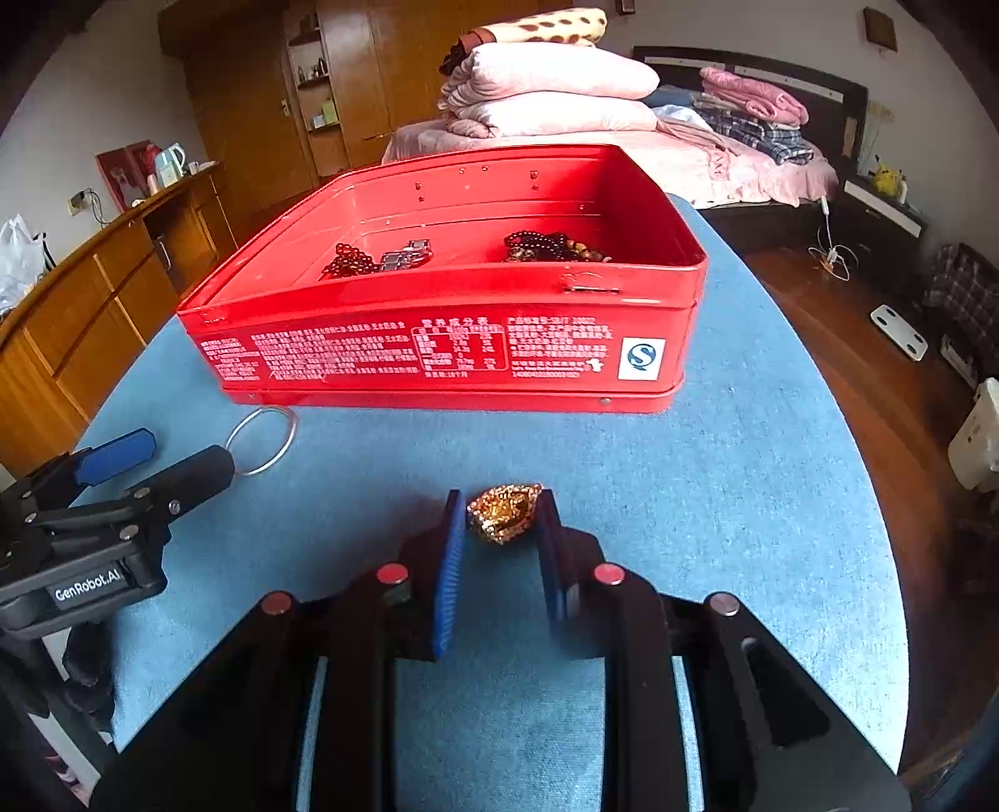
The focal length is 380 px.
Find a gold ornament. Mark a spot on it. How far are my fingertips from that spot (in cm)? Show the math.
Where the fingertips would meet: pixel (503, 515), depth: about 12.9 cm
Gold ornament: pixel (504, 514), depth: about 12.3 cm
Forward = object depth - fingertip depth = 12.3 - 12.9 = -0.6 cm
Right of the fingertips: about 0.0 cm
Down from the fingertips: about -0.2 cm
Total distance = sqrt(forward^2 + right^2 + down^2) = sqrt((-0.6)^2 + 0.0^2 + (-0.2)^2) = 0.6 cm
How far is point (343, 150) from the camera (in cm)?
257.4
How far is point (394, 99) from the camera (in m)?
2.309
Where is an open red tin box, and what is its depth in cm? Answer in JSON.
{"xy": [450, 300], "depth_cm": 12.4}
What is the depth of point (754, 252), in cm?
123.7
